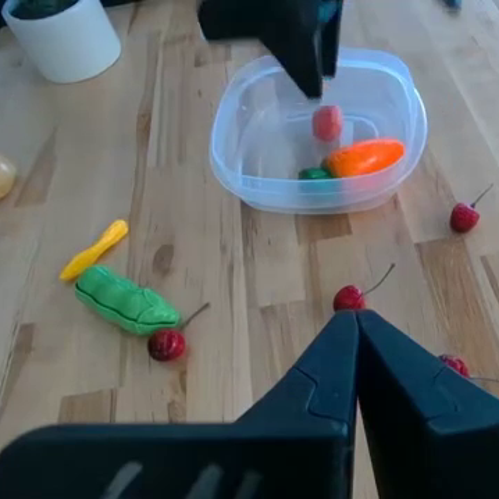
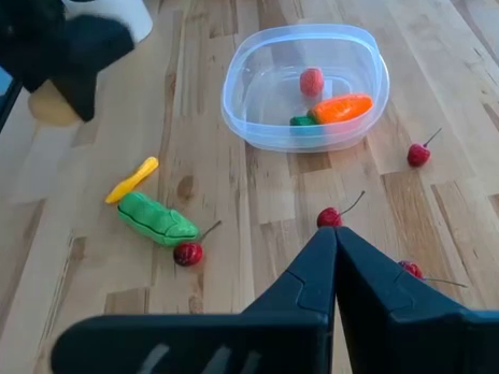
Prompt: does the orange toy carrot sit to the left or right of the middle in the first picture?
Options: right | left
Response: right

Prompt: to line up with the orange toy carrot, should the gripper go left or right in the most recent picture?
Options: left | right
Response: right

